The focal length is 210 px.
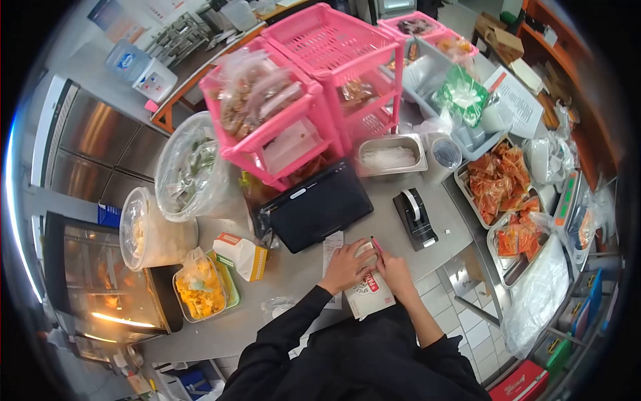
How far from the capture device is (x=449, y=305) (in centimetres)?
105.4

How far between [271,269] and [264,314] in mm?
145

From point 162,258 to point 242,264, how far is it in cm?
30.0

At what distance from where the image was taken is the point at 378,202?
56.4 centimetres

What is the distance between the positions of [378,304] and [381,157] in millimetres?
373

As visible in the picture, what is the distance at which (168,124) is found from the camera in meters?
1.185

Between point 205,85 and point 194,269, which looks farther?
point 194,269

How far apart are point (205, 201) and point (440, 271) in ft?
4.312

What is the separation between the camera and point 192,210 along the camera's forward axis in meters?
0.418

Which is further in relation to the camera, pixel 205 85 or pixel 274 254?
pixel 274 254

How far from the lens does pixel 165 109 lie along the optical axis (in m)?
1.082

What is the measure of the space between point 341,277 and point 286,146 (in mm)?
341

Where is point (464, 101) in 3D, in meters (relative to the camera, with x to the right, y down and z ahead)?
(0.423, -0.303, 0.418)

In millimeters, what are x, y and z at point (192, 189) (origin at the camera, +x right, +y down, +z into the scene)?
(-342, -47, 490)

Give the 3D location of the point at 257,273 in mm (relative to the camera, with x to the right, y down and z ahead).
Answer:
(-166, 184, 532)

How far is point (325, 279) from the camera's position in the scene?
462 mm

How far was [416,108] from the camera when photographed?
0.600 m

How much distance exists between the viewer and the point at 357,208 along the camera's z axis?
523mm

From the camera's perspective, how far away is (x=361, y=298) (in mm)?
463

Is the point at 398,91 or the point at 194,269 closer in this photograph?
the point at 398,91

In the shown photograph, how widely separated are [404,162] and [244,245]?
516mm
